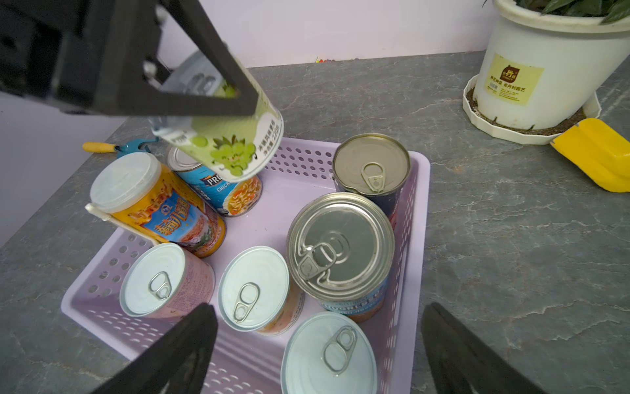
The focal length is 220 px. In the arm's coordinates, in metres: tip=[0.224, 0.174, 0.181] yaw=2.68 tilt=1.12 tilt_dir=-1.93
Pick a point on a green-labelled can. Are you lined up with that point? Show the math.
Green-labelled can: at (231, 143)
Where the gripper would land if lowered vertically: (344, 342)
Error right in the picture ≈ -0.053 m
Error up in the picture ≈ 0.090 m
Picture right, in the arm's axes = (cos(yaw), sin(yaw)) = (cos(2.68), sin(2.68)) = (-0.895, 0.445)
Picture up, in the arm's axes = (-sin(yaw), cos(yaw)) = (-0.445, -0.895)
Move = error right * picture right + error up * picture up = -0.053 * (-0.895, 0.445) + 0.090 * (-0.445, -0.895) = (0.007, -0.104) m
Goal = tip + move = (0.224, 0.174) + (0.007, -0.104) = (0.231, 0.070) m
Length of the move = sqrt(0.007^2 + (-0.104)^2) = 0.104 m
Lined up (within 0.02 m)? 0.104 >= 0.02, so no
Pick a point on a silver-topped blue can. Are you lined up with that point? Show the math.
Silver-topped blue can: at (341, 252)
Where the gripper would land if lowered vertically: (344, 342)
Error right in the picture ≈ 0.006 m
Error up in the picture ≈ 0.052 m
Picture right, in the arm's axes = (cos(yaw), sin(yaw)) = (cos(2.68), sin(2.68)) = (-0.895, 0.445)
Picture up, in the arm's axes = (-sin(yaw), cos(yaw)) = (-0.445, -0.895)
Move = error right * picture right + error up * picture up = 0.006 * (-0.895, 0.445) + 0.052 * (-0.445, -0.895) = (-0.029, -0.044) m
Goal = tip + move = (0.224, 0.174) + (-0.029, -0.044) = (0.195, 0.130) m
Length of the move = sqrt((-0.029)^2 + (-0.044)^2) = 0.053 m
Lined up (within 0.02 m)? 0.053 >= 0.02, so no
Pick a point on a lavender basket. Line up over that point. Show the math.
Lavender basket: at (102, 282)
Where the gripper would land if lowered vertically: (344, 342)
Error right in the picture ≈ -0.282 m
Error up in the picture ≈ 0.056 m
Picture right, in the arm's axes = (cos(yaw), sin(yaw)) = (cos(2.68), sin(2.68)) = (-0.895, 0.445)
Picture up, in the arm's axes = (-sin(yaw), cos(yaw)) = (-0.445, -0.895)
Move = error right * picture right + error up * picture up = -0.282 * (-0.895, 0.445) + 0.056 * (-0.445, -0.895) = (0.227, -0.176) m
Goal = tip + move = (0.224, 0.174) + (0.227, -0.176) = (0.451, -0.002) m
Length of the move = sqrt(0.227^2 + (-0.176)^2) = 0.287 m
Lined up before the move (within 0.02 m)? 0.287 >= 0.02, so no
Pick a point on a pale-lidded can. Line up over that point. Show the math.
Pale-lidded can: at (327, 351)
Where the gripper would land if lowered vertically: (344, 342)
Error right in the picture ≈ -0.014 m
Error up in the picture ≈ -0.005 m
Picture right, in the arm's axes = (cos(yaw), sin(yaw)) = (cos(2.68), sin(2.68)) = (-0.895, 0.445)
Picture up, in the arm's axes = (-sin(yaw), cos(yaw)) = (-0.445, -0.895)
Move = error right * picture right + error up * picture up = -0.014 * (-0.895, 0.445) + (-0.005) * (-0.445, -0.895) = (0.015, -0.002) m
Goal = tip + move = (0.224, 0.174) + (0.015, -0.002) = (0.239, 0.172) m
Length of the move = sqrt(0.015^2 + (-0.002)^2) = 0.015 m
Lined up before the move (within 0.02 m)? 0.015 < 0.02, so yes
